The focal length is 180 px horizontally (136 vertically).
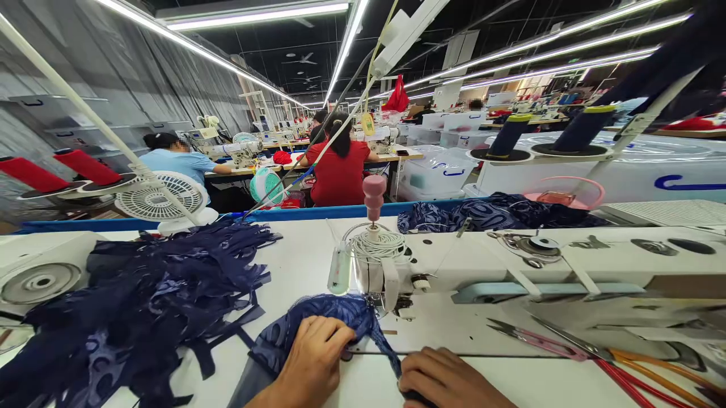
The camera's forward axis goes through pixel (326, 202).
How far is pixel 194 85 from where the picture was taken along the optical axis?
3.694m

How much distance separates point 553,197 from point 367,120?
1.457 ft

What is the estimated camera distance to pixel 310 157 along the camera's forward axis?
3.798 feet

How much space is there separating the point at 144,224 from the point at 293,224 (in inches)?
28.92

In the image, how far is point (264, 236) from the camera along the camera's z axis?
56.4cm

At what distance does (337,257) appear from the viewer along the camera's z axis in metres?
0.249

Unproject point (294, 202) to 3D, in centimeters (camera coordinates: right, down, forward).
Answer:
(-25.2, -0.3, 142.8)

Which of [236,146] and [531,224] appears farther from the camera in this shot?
[236,146]

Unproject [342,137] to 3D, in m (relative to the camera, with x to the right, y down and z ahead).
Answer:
(0.092, -0.492, 1.007)

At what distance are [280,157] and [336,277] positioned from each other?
56.51 inches

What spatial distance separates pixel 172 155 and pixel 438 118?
4.227m

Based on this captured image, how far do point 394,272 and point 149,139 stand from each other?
165.0 cm

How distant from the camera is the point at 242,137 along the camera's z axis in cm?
166.8

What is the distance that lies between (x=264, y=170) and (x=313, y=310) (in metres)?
1.091

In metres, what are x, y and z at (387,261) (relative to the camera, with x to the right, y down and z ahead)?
(0.062, 0.079, 0.182)

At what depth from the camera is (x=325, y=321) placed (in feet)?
0.946

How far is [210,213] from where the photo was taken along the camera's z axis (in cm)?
72.2

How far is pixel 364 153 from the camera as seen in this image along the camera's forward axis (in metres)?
1.071

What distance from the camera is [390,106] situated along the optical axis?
149.2cm
